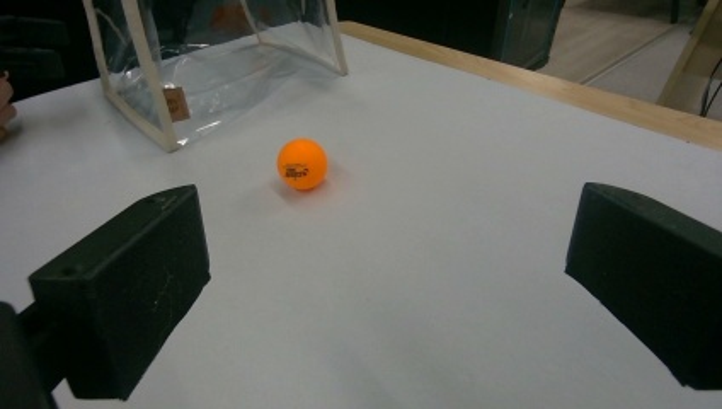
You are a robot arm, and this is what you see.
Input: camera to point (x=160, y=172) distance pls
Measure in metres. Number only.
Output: 0.337
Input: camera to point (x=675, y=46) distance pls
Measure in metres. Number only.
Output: 2.220
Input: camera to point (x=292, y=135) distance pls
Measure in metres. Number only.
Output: 0.372
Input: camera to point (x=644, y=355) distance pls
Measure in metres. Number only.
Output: 0.186
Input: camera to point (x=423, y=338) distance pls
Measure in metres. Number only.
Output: 0.202
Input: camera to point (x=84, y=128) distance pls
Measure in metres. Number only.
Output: 0.410
